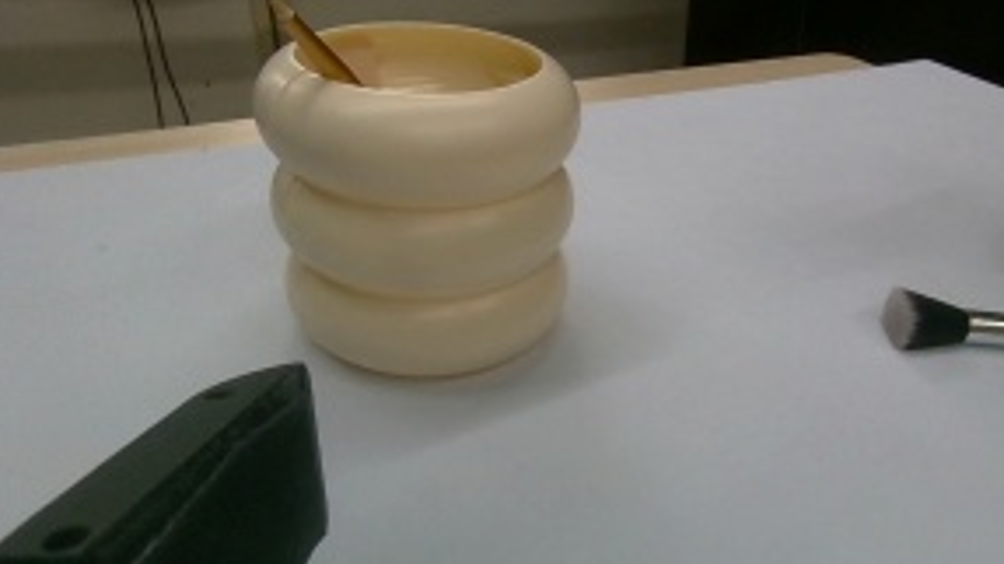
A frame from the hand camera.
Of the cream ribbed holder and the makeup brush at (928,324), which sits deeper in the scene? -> The makeup brush.
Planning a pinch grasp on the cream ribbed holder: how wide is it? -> ~97 mm.
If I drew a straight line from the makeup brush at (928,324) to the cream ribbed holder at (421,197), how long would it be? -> ~203 mm.
